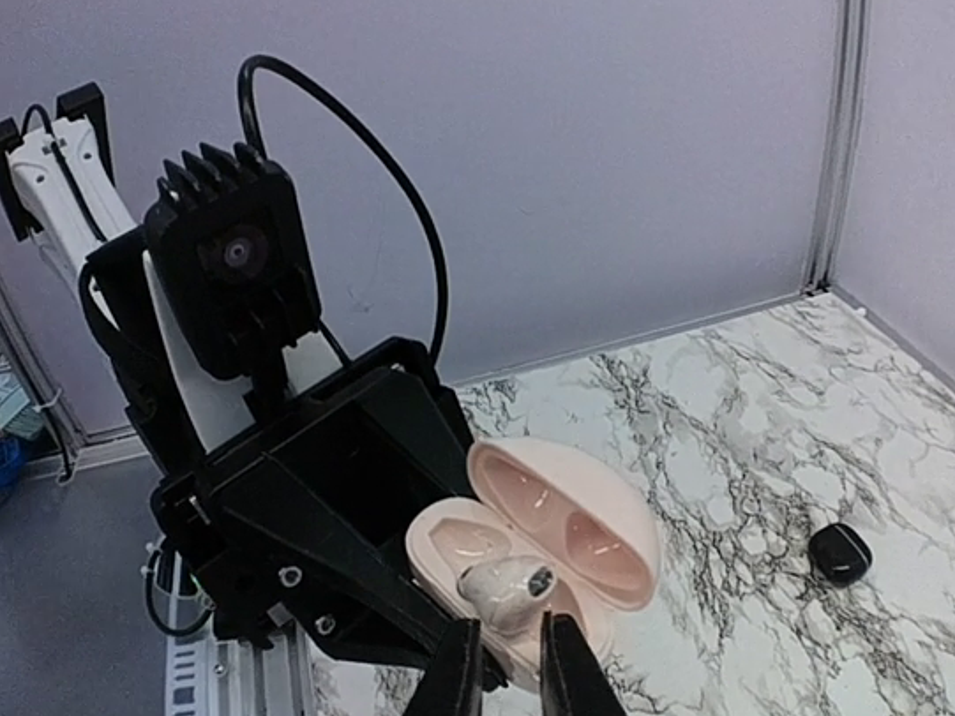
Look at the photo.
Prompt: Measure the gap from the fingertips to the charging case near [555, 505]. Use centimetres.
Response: 2.9 cm

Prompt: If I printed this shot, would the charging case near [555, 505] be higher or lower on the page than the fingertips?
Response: higher

